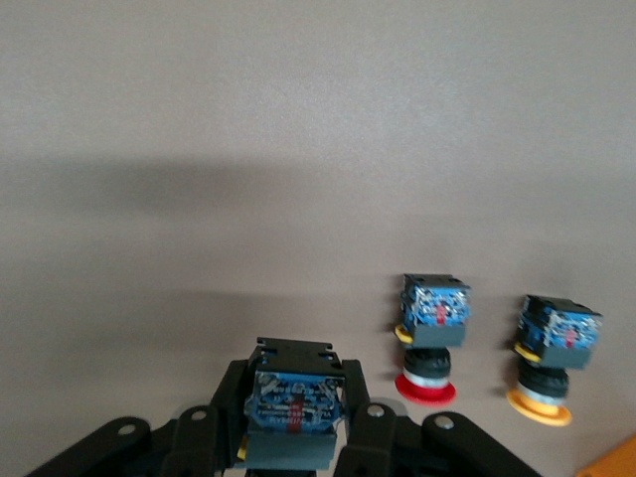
| camera-to-yellow-capped button seen at (553, 354) distance | 23.6 centimeters |
| the red-capped button seen at (429, 339) to the yellow-capped button seen at (553, 354) straight line | 8.0 centimeters |
| the red-capped button seen at (429, 339) depth from viewpoint | 22.7 centimeters |
| point-to-point distance the point at (485, 461)–the point at (588, 67) | 23.4 centimeters |
